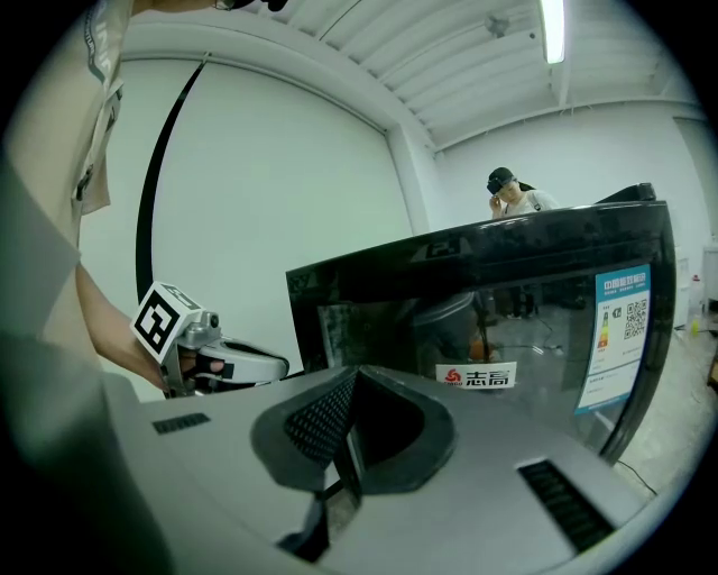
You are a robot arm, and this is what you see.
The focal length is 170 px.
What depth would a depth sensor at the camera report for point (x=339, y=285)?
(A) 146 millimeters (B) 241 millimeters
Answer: (A) 146 millimeters
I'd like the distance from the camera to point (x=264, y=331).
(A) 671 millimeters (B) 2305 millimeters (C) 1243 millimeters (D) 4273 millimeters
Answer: (A) 671 millimeters
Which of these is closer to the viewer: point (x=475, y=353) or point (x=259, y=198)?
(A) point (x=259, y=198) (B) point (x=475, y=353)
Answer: (B) point (x=475, y=353)
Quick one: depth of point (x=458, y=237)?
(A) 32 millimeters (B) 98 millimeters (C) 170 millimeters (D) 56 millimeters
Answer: (B) 98 millimeters
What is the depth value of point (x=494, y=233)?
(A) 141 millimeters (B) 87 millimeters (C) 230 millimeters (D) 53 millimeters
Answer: (B) 87 millimeters
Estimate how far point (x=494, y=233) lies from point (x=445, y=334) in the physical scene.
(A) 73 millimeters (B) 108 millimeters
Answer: (A) 73 millimeters
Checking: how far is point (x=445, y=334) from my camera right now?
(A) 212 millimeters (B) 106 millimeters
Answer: (B) 106 millimeters
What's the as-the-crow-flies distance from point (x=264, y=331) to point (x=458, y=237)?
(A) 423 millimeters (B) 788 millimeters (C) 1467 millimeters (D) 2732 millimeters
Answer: (B) 788 millimeters
